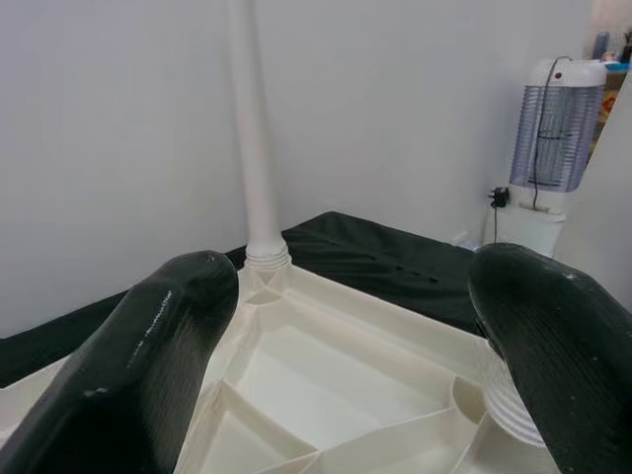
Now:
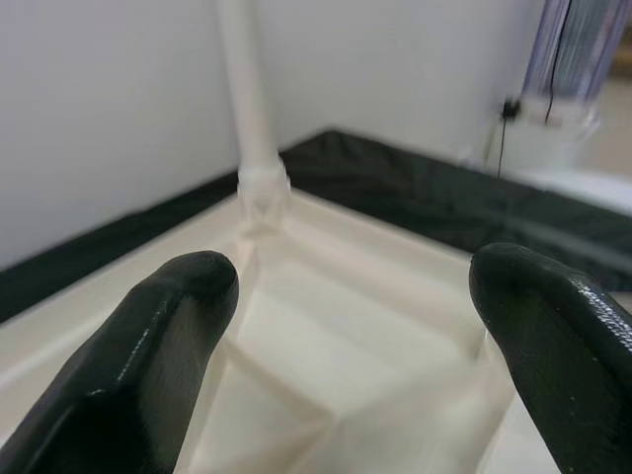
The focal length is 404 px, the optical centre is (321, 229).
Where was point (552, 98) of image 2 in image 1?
[537, 188]
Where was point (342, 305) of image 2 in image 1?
[330, 361]
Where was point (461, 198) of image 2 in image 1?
[443, 273]
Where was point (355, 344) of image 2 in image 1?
[340, 394]
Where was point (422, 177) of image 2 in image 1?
[409, 254]
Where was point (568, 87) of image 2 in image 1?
[550, 179]
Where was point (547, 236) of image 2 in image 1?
hidden
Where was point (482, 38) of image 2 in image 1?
[469, 136]
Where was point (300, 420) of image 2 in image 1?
[287, 458]
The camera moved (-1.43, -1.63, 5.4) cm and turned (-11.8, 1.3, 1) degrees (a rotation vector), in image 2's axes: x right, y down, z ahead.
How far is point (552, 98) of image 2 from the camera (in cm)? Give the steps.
In image 1: (537, 188)
Lens distortion: small
Corrected for the turn = (537, 188) rotated by (11.8, -1.3, -1) degrees = (533, 98)
Disparity in x = 533 - 552 = -19 px
Pixels from centre = 533 - 321 = 212 px
Depth = (focal length × move right - pixels from centre × move ahead) / disparity = (404 × (-1.43) - 212 × 5.4) / (-19) = (-577.72 - 1144.8) / (-19) = -1722.52 / (-19) = 90.7 cm
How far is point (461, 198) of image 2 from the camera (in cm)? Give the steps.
In image 1: (443, 273)
Lens distortion: small
Corrected for the turn = (443, 273) rotated by (11.8, -1.3, -1) degrees = (433, 187)
Disparity in x = 433 - 461 = -28 px
Pixels from centre = 433 - 321 = 112 px
Depth = (focal length × move right - pixels from centre × move ahead) / disparity = (404 × (-1.43) - 112 × 5.4) / (-28) = (-577.72 - 604.8) / (-28) = -1182.52 / (-28) = 42.2 cm
